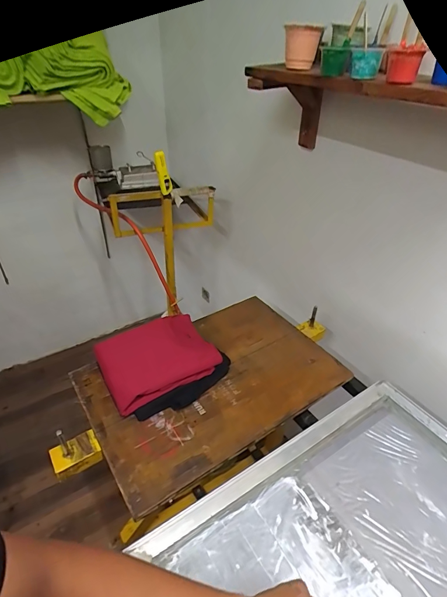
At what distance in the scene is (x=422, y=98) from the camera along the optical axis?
1.877 feet

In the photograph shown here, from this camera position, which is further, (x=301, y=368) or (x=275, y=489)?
(x=301, y=368)

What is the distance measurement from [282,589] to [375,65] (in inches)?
32.33

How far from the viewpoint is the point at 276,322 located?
42.25 inches

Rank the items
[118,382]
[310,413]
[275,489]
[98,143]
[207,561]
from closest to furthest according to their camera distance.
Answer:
[207,561] < [275,489] < [118,382] < [310,413] < [98,143]

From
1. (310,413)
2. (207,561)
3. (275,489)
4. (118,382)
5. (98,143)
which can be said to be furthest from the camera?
(98,143)

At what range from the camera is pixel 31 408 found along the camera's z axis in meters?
1.783

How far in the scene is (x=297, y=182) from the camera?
1412mm

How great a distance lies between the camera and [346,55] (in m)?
0.666

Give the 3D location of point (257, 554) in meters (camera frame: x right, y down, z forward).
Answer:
(0.056, 0.423, 0.585)

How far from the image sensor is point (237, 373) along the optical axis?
35.40 inches

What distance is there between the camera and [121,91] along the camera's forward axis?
146.2cm

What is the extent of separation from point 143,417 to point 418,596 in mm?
573

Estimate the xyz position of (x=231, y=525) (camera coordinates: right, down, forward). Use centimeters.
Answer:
(1.4, 39.5, 61.7)

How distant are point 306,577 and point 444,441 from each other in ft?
1.327

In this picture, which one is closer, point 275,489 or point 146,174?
point 275,489

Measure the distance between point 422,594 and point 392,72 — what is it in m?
0.839

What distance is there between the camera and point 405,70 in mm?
580

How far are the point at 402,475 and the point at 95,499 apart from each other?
50.22 inches

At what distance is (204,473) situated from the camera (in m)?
0.698

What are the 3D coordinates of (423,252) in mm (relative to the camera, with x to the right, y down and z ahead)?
(555, -129, 981)

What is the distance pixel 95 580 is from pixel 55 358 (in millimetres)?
1862

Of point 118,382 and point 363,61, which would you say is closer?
point 363,61
